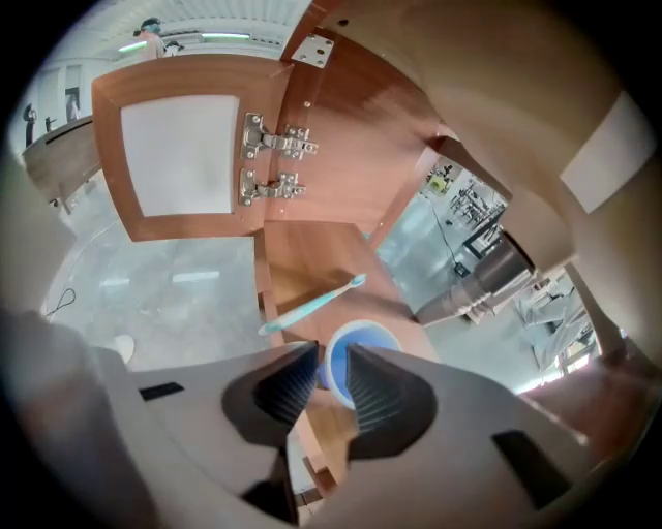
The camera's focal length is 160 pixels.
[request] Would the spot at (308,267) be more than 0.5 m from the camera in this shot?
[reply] No
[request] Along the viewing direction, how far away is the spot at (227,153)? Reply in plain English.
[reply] From where the picture was taken, the spot at (227,153) is about 0.162 m away.
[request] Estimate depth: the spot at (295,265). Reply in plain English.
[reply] The camera's distance to the spot at (295,265) comes out to 0.249 m.
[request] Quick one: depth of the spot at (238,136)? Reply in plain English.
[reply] The camera's distance to the spot at (238,136) comes out to 0.151 m.
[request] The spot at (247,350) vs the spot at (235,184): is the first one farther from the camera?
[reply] Yes
